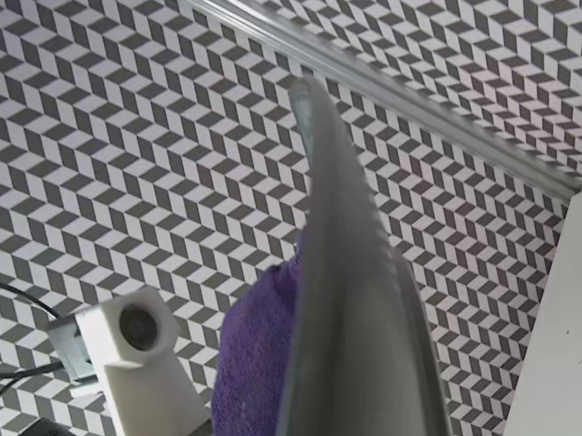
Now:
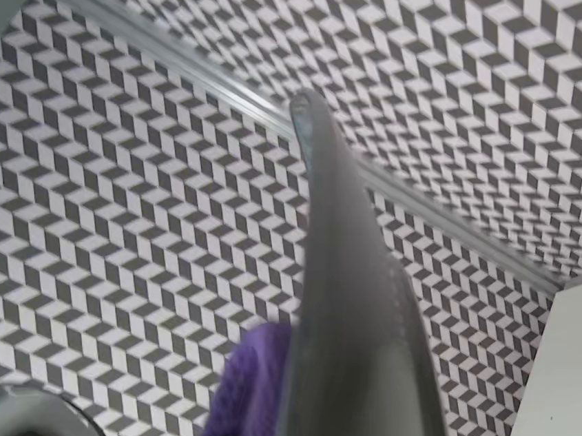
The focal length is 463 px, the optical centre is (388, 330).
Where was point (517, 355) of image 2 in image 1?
[531, 270]
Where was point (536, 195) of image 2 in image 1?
[543, 77]
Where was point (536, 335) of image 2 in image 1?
[551, 247]
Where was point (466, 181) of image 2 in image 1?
[461, 74]
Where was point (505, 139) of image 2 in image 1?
[503, 7]
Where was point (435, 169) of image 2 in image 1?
[427, 60]
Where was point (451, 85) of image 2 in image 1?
out of view
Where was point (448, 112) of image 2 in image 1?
out of view
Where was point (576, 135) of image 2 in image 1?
out of view
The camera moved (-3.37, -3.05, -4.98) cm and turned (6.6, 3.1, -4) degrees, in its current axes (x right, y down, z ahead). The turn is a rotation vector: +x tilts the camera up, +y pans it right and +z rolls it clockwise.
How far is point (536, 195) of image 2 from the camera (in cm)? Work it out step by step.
Match in image 1: (543, 77)
Lens distortion: small, but non-square pixels can throw off triangulation
Depth ≈ 65.9 cm
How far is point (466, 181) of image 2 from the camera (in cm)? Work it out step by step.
Match in image 1: (461, 74)
Lens distortion: small, but non-square pixels can throw off triangulation
Depth ≈ 70.1 cm
